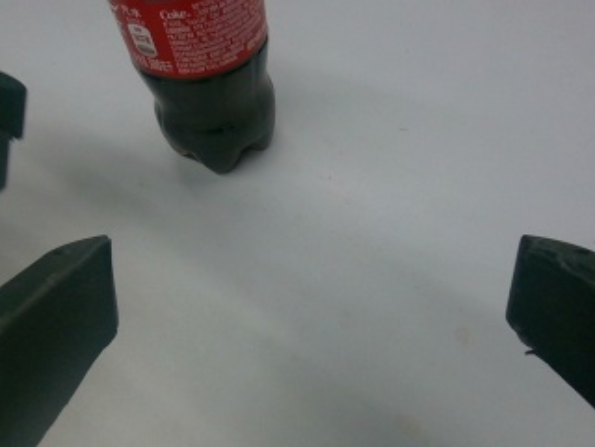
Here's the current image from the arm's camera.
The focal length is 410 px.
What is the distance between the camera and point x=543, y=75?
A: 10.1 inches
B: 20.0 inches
A: 10.1 inches
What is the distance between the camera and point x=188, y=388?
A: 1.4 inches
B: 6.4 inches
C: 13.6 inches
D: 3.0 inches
B: 6.4 inches
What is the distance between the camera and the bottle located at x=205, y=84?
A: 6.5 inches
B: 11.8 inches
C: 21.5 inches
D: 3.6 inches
A: 6.5 inches
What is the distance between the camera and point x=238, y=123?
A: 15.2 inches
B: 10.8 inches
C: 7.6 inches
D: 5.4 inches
C: 7.6 inches
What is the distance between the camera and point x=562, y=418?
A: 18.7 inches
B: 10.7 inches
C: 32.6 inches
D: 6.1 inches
D: 6.1 inches
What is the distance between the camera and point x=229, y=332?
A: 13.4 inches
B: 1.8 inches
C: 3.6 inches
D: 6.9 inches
D: 6.9 inches
